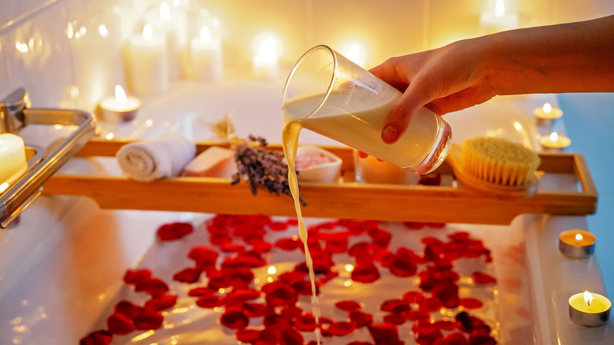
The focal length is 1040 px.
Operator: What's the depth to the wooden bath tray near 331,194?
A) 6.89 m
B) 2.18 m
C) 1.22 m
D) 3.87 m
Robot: C)
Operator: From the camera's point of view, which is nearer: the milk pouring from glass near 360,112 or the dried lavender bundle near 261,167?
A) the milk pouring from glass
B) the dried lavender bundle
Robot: A)
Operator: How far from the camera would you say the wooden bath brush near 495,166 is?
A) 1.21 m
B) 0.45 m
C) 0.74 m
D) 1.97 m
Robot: A)
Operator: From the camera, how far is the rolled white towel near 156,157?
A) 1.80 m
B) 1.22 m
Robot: B)
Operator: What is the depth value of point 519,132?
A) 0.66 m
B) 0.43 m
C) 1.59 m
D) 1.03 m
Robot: C)
